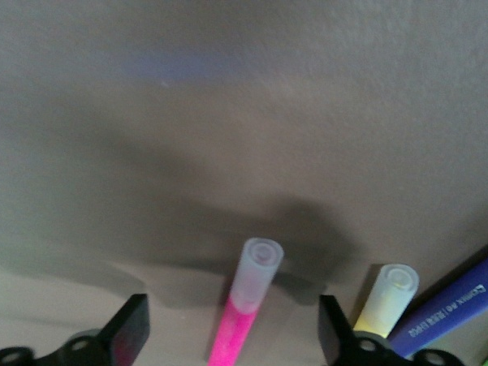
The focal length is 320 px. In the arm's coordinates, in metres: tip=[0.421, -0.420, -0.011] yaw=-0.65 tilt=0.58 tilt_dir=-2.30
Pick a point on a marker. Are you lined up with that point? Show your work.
Marker: pixel (235, 342)
Spot straight below the gripper: (233, 317)
Gap right in the image ≈ 0.002 m
Gap up in the image ≈ 0.002 m
Image right, in the arm's axes = (cos(yaw), sin(yaw)) = (cos(-0.65), sin(-0.65)) = (0.796, -0.605)
Image up, in the arm's axes = (-sin(yaw), cos(yaw)) = (0.605, 0.796)
Move = gap right × image right + gap up × image up = 0.002 × (0.796, -0.605) + 0.002 × (0.605, 0.796) = (0.003, 0.000) m
New position = tip + move = (0.421, -0.420) + (0.003, 0.000) = (0.424, -0.420) m
Length of the move = √(0.003² + 0.000²) = 0.003 m
Lined up (within 0.02 m)? 0.003 < 0.02, so yes
